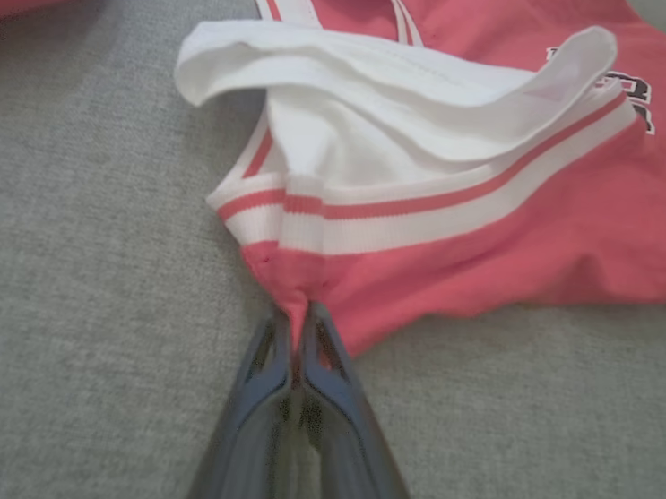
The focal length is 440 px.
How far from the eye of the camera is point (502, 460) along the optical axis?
0.368ft

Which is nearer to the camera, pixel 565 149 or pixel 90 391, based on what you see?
pixel 90 391

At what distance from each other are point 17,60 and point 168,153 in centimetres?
5.2

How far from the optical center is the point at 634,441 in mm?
130

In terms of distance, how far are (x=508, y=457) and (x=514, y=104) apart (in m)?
0.104

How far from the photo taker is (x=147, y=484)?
0.082m

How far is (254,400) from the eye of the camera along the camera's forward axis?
7.3cm

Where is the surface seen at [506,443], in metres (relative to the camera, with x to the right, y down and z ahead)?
(0.045, 0.051, 0.115)

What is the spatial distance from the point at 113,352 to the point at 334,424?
0.173 ft

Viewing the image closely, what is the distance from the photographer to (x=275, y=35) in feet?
0.416

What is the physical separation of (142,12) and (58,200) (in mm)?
81

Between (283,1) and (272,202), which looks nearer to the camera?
(272,202)

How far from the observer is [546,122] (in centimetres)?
14.7

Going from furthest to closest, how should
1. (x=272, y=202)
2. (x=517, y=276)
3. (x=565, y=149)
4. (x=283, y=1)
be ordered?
(x=283, y=1)
(x=565, y=149)
(x=517, y=276)
(x=272, y=202)

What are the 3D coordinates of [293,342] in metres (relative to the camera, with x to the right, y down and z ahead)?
(-0.008, 0.020, 0.091)

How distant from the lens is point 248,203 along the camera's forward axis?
10.7 centimetres

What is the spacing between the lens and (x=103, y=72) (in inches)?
5.01

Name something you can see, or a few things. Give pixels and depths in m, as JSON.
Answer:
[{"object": "red cloth", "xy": [525, 238], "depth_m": 0.138}]
